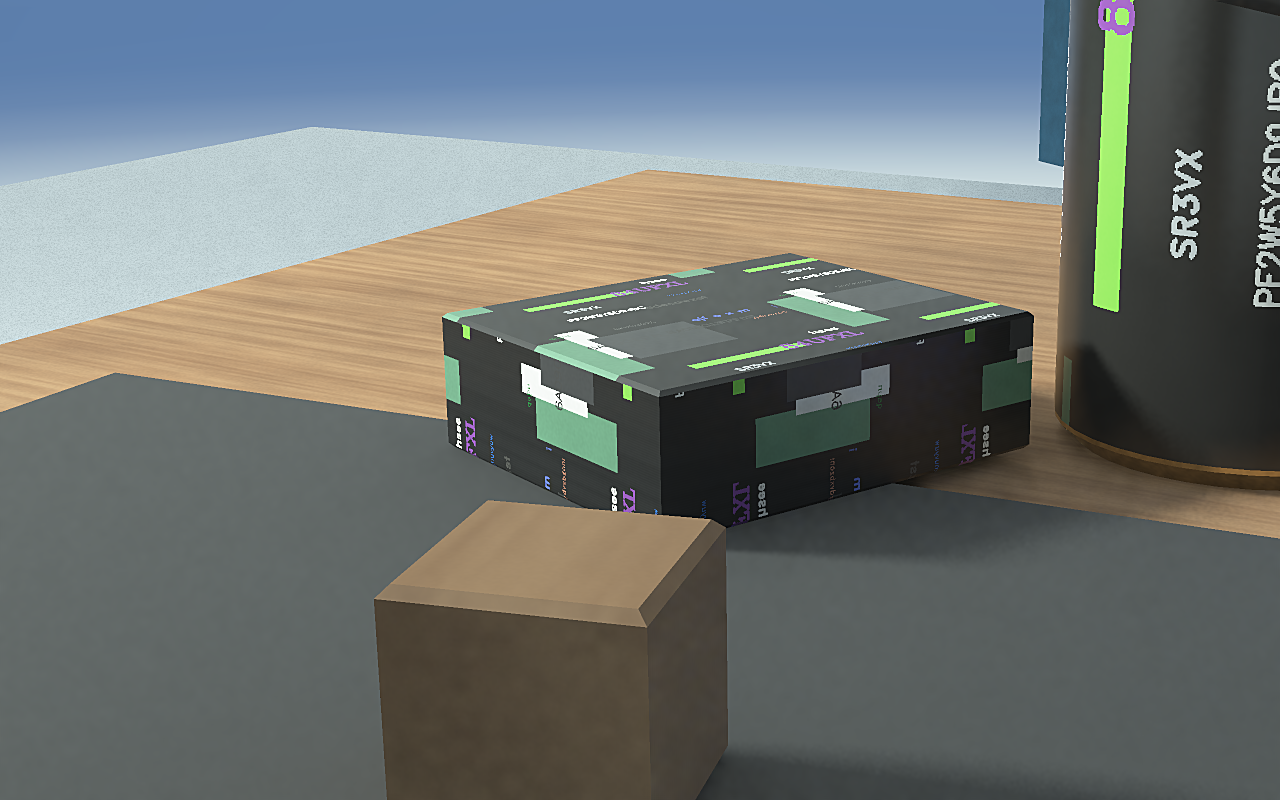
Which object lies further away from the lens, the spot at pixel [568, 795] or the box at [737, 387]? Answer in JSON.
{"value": "box at [737, 387]"}
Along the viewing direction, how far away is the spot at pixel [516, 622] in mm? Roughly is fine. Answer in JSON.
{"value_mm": 212}
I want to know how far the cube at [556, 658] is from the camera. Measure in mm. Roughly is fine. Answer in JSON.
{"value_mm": 212}
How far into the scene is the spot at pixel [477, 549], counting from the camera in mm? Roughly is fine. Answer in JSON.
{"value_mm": 227}
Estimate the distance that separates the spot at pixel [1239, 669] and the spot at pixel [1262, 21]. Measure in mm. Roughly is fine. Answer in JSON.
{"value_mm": 116}
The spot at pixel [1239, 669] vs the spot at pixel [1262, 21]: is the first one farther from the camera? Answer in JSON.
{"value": false}
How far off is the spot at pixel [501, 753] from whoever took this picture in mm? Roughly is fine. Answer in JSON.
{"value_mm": 218}
